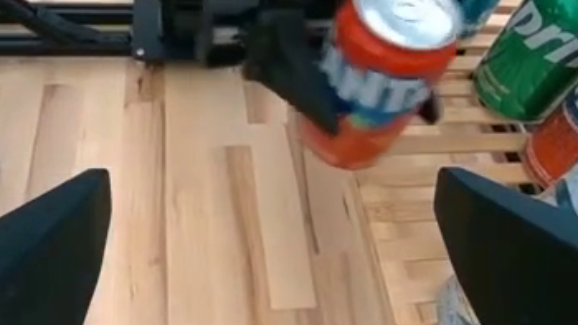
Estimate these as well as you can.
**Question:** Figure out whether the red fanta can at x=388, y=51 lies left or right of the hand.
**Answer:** right

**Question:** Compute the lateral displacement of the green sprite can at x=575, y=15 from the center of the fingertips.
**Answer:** right by 210 mm

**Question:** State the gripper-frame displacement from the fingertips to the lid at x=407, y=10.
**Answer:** right by 81 mm, up by 1 mm, forward by 175 mm

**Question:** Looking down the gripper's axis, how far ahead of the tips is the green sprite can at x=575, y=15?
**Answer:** roughly 239 mm

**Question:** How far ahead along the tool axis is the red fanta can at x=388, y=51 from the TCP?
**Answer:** roughly 159 mm

